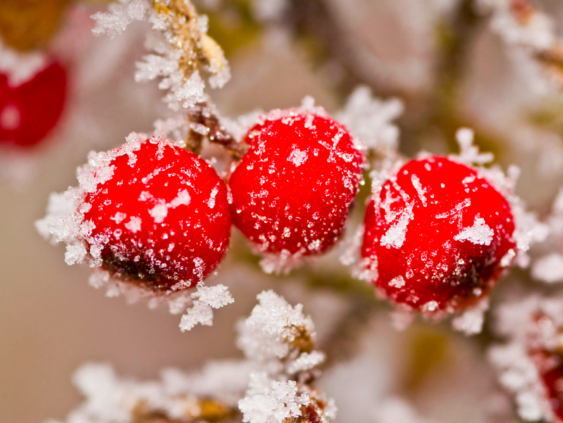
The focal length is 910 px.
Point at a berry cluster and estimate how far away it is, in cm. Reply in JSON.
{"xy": [295, 212], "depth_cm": 4.5}
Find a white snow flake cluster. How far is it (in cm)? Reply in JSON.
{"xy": [371, 119], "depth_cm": 5.6}
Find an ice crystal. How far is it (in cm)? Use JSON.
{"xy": [205, 305], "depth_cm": 4.5}
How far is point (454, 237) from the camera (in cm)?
4.6
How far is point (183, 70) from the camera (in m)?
0.046
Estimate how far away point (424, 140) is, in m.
0.075
